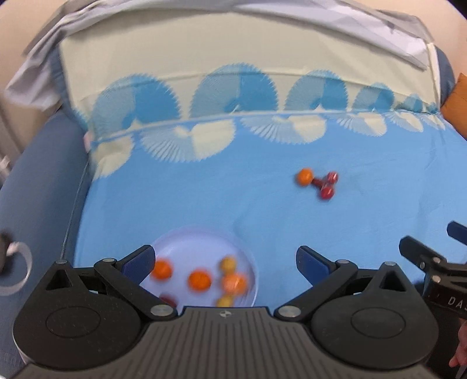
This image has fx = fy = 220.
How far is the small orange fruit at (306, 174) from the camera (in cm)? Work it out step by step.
True span: about 4.6 cm
Opposite edges: (298, 185), (311, 169)
Apparent span = sqrt((311 - 298)^2 + (185 - 169)^2) = 21 px
Distance = focal length * true span / apparent span = 220 * 4.6 / 21 = 48.2 cm
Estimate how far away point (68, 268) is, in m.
0.075
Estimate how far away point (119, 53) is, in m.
0.445
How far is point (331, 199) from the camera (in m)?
0.441
